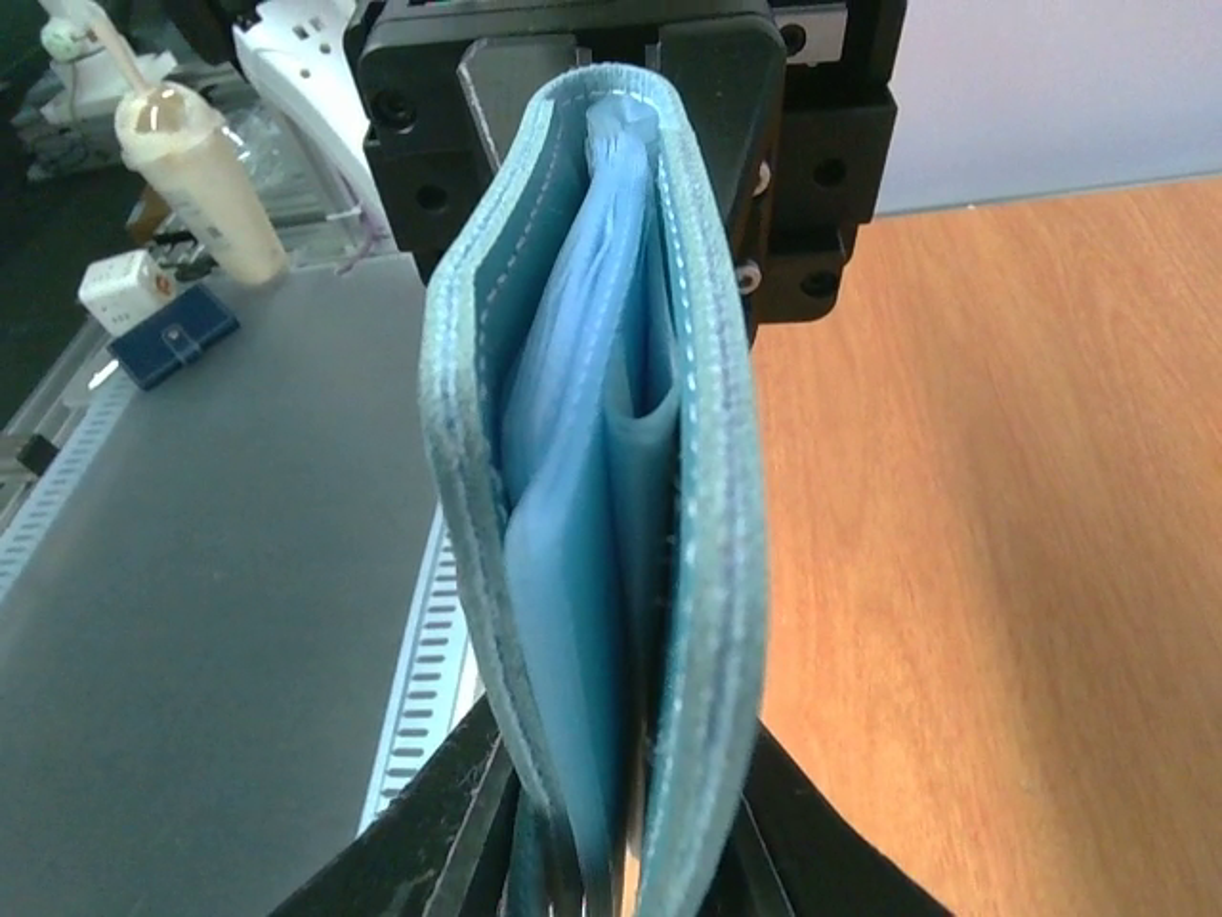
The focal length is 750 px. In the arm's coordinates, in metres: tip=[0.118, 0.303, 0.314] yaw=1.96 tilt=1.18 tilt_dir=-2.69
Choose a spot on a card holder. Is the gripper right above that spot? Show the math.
Card holder: at (587, 409)
Spot straight below the gripper: (610, 719)
Gap right in the picture ≈ 0.007 m (measured parallel to the ground, though from here the point appears left of the landing spot)
Gap up in the picture ≈ 0.004 m
Picture right, in the arm's axes = (cos(yaw), sin(yaw)) = (cos(1.96), sin(1.96)) = (-0.379, 0.925)
Picture up, in the arm's axes = (-sin(yaw), cos(yaw)) = (-0.925, -0.379)
Move = gap right × picture right + gap up × picture up = 0.007 × (-0.379, 0.925) + 0.004 × (-0.925, -0.379) = (-0.006, 0.005) m
Target = tip + move = (0.118, 0.303) + (-0.006, 0.005) = (0.112, 0.308) m
Distance to move = √((-0.006)² + 0.005²) = 0.008 m
Lined up (within 0.02 m)? 0.008 < 0.02, so yes
